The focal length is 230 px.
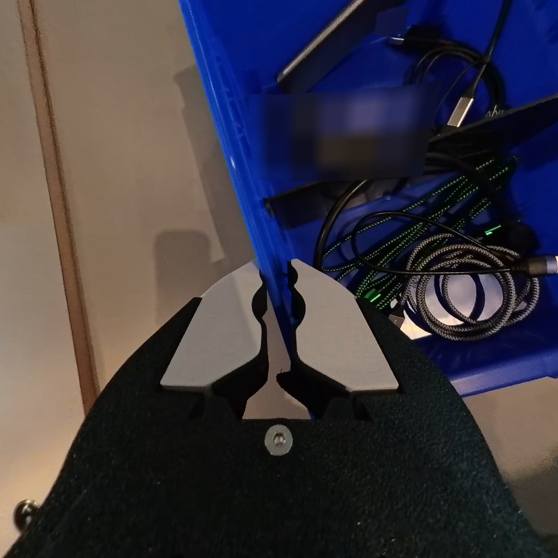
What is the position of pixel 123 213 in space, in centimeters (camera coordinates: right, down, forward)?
(-15.3, -6.4, 22.9)

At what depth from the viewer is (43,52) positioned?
0.798 ft

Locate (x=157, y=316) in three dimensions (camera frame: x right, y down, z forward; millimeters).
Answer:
(-116, 36, 223)

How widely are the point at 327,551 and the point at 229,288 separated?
0.079 metres

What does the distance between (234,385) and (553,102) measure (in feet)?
0.669

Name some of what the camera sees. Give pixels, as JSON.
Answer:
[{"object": "cables", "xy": [471, 287]}, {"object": "blue bin", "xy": [241, 126]}]

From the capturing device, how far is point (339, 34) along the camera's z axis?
0.171 m

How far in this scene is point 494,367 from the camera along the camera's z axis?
0.473 feet

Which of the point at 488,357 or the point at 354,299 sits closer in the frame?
the point at 354,299

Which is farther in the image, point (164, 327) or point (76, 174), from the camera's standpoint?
point (76, 174)

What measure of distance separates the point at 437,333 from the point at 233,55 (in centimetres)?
26.7

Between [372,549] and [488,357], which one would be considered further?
[488,357]

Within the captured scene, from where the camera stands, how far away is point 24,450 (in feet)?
0.742

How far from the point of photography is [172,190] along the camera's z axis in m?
0.224

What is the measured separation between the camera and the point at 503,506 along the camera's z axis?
0.141 ft

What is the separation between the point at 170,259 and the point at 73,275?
10.2cm

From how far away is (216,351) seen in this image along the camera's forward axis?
7.2 cm

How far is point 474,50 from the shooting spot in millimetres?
171
